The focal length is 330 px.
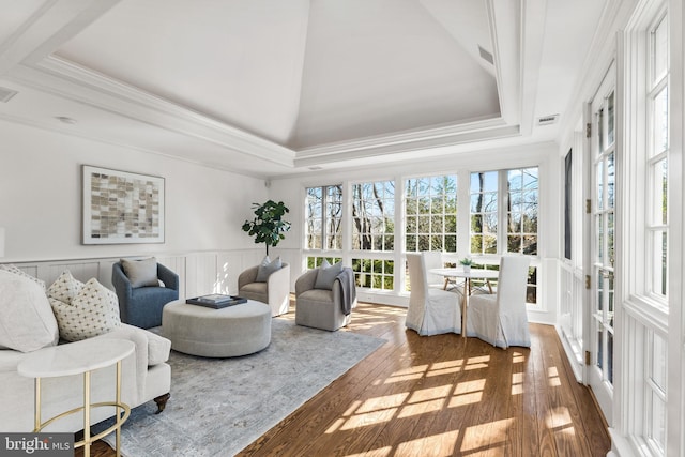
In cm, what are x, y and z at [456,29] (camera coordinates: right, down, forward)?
(101, -177, 297)

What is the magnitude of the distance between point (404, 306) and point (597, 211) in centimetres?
345

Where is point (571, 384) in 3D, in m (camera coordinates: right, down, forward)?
(1.81, 1.24, 2.65)

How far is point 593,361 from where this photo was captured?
2520 mm

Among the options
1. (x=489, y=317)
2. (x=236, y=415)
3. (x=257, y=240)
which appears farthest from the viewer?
(x=257, y=240)

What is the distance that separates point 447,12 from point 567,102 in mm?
1431

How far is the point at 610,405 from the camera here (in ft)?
6.72

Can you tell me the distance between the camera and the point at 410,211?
562cm

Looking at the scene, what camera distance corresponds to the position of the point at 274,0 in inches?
122

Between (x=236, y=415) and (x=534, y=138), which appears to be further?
(x=534, y=138)

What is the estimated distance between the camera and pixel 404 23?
3174mm

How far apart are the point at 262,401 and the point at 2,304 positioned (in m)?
1.59

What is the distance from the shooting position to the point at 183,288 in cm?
537

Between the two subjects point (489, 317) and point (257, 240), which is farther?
point (257, 240)

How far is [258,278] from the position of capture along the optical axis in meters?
5.13

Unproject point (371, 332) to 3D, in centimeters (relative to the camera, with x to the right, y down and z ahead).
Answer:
(36, 127, 411)

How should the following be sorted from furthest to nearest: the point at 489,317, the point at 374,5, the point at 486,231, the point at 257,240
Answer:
the point at 257,240 → the point at 486,231 → the point at 489,317 → the point at 374,5

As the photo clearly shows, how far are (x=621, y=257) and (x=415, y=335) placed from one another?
2.56m

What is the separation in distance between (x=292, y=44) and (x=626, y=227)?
351 centimetres

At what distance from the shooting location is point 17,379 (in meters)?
1.66

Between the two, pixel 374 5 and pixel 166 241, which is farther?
pixel 166 241

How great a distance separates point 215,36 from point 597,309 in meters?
3.98

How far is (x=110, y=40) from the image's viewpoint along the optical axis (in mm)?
2854
